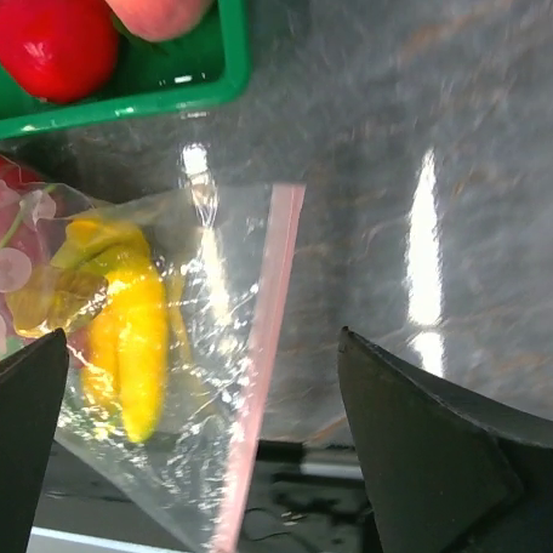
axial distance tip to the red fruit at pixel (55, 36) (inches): 7.5
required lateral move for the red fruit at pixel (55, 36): left
